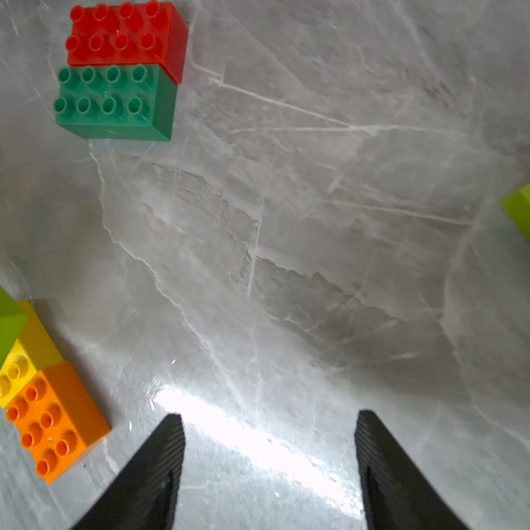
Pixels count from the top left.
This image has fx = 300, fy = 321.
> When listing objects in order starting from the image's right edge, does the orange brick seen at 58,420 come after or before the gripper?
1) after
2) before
1)
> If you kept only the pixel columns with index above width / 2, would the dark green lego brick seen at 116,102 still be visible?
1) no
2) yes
1)
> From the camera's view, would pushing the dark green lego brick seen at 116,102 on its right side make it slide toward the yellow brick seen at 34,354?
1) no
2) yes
2)
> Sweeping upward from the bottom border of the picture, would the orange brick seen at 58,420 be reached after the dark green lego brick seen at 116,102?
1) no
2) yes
1)
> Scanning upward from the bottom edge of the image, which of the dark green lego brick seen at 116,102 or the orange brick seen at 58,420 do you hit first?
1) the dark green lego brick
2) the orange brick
2)
